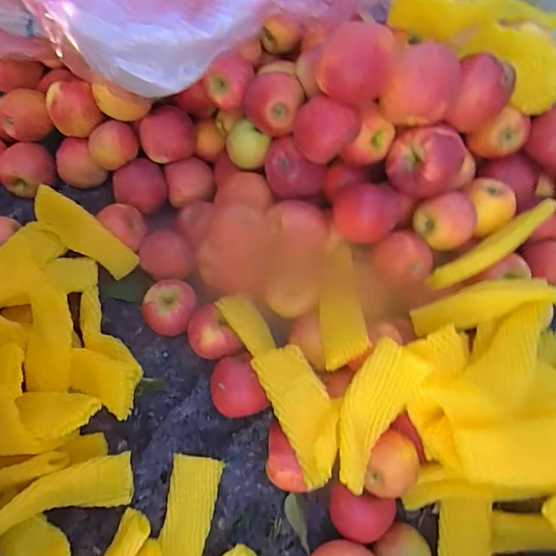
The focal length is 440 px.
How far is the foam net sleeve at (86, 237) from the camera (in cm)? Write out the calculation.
Opposite edges: (36, 194), (130, 273)
Real span ≈ 17.2 cm
Apparent span = √((130 - 36)² + (273 - 194)²) = 123 px
Distance from the camera = focal length · real span / apparent span = 440 · 17.2 / 123 = 61.5 cm
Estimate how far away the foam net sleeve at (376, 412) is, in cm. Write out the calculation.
Opposite edges: (411, 353), (339, 479)
Real span ≈ 15.3 cm
Apparent span = √((411 - 339)² + (479 - 353)²) = 145 px
Distance from the camera = focal length · real span / apparent span = 440 · 15.3 / 145 = 46.4 cm
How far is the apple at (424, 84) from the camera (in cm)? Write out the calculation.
Opposite edges: (420, 43), (420, 125)
Real span ≈ 9.7 cm
Apparent span = 125 - 43 = 82 px
Distance from the camera = focal length · real span / apparent span = 440 · 9.7 / 82 = 52.0 cm
